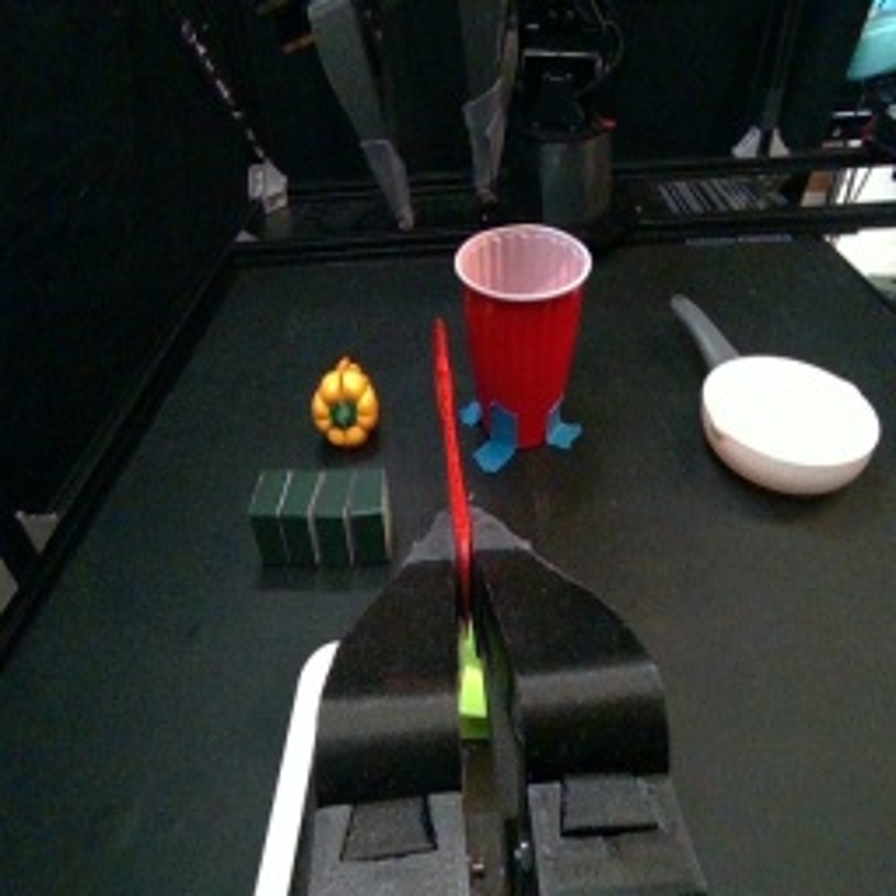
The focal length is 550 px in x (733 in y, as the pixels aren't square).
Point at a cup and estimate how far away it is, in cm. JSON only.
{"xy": [547, 274], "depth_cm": 43.3}
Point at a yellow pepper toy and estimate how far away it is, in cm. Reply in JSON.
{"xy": [344, 407], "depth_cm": 43.2}
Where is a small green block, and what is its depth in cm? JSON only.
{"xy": [369, 502], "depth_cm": 35.8}
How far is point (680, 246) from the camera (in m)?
0.642
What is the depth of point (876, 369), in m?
0.471
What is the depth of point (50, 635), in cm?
35.0
